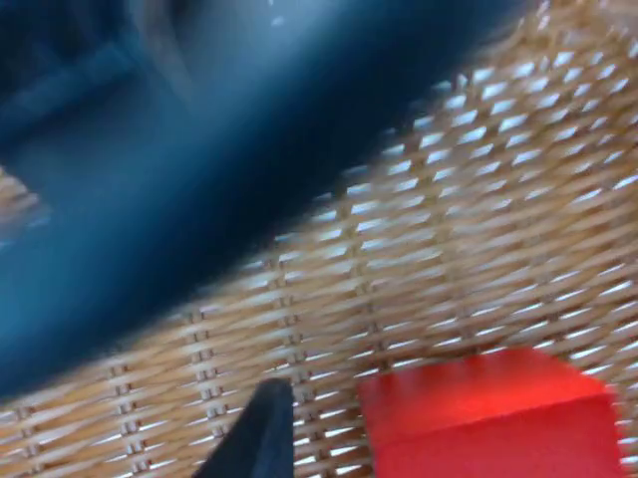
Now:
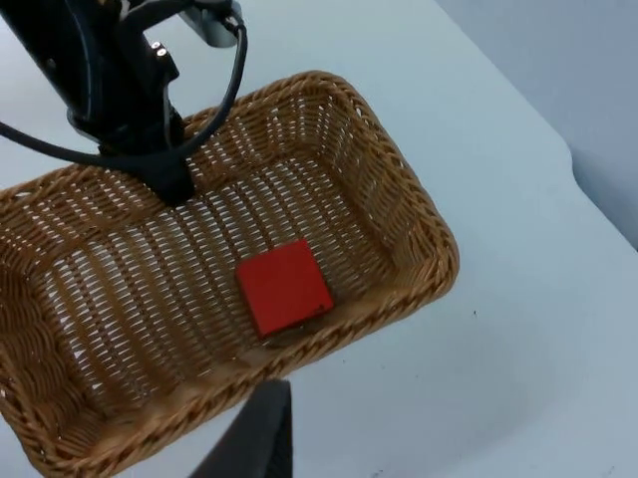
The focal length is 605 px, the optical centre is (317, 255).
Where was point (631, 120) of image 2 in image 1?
out of view
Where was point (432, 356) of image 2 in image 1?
out of view
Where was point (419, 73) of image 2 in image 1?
out of view
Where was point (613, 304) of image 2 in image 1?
out of view
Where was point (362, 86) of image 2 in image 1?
out of view
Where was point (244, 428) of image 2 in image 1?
on the gripper
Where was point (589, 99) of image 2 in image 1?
out of view
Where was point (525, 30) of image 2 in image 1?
out of view
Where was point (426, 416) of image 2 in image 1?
out of view
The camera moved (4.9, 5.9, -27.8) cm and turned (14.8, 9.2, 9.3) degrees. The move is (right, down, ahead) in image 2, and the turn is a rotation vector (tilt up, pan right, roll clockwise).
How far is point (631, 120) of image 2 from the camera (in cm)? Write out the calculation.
Match in image 1: out of view, so can't triangulate
Depth ~ 60.5 cm
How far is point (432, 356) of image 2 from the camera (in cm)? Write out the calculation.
Match in image 1: out of view, so can't triangulate
Depth ~ 55.6 cm
